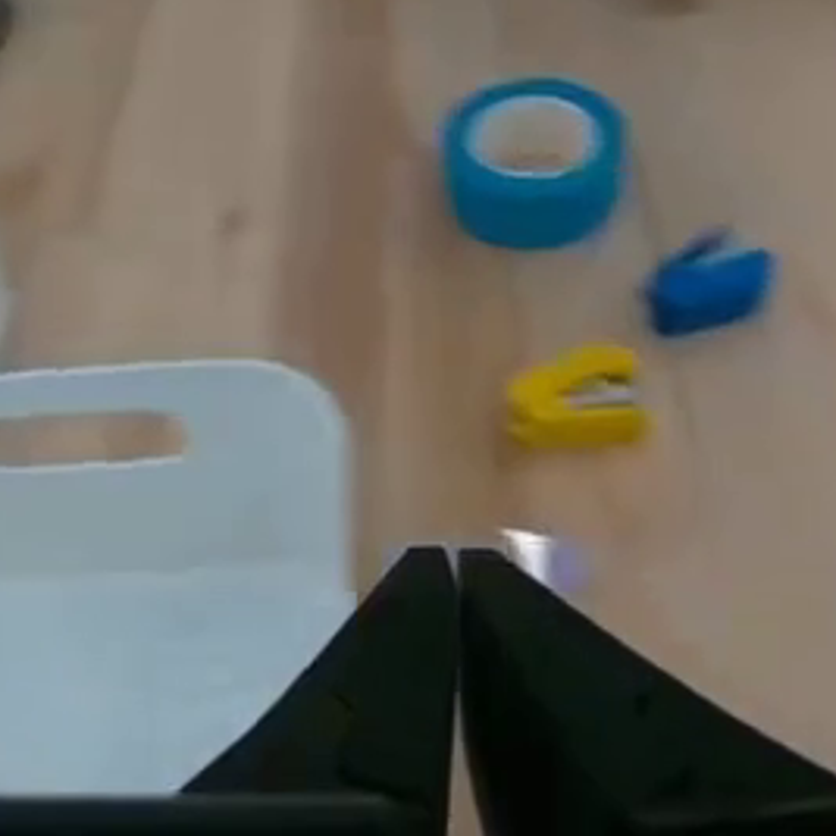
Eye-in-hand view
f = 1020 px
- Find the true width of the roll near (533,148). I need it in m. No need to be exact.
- 0.06 meters.
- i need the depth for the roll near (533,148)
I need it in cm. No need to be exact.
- 34 centimeters.
